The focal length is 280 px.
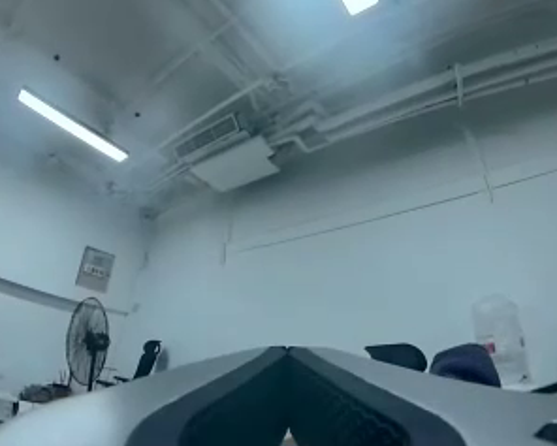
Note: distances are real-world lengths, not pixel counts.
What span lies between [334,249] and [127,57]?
2.75 metres

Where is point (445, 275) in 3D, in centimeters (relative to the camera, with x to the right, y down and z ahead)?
(119.3, 39.3, 184.0)

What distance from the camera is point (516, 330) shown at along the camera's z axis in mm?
1265

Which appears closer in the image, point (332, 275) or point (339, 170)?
point (332, 275)

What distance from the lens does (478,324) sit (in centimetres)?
141.1

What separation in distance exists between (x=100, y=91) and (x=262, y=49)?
1907 mm

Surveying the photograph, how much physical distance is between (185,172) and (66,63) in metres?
1.92

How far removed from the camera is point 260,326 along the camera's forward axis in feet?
8.67

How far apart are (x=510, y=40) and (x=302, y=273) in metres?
3.07

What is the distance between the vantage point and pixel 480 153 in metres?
1.94

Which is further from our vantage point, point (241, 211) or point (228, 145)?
point (241, 211)

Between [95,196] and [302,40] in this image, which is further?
[95,196]

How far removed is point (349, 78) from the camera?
2307 mm

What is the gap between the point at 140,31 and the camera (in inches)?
84.41

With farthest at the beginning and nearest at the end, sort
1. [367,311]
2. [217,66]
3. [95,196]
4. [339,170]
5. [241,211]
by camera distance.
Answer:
[95,196] → [241,211] → [339,170] → [217,66] → [367,311]

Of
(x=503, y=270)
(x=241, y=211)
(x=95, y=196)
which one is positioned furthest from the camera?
(x=95, y=196)

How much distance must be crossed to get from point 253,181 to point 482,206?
254.3 centimetres

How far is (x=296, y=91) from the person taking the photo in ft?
8.78

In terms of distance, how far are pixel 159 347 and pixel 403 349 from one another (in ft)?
9.88

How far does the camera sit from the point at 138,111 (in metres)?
3.02

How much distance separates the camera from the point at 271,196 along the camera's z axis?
3215 millimetres

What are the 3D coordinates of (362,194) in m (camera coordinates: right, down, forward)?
(0.764, -0.255, 2.503)

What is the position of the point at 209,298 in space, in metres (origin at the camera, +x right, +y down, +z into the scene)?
(-0.798, 0.877, 3.215)
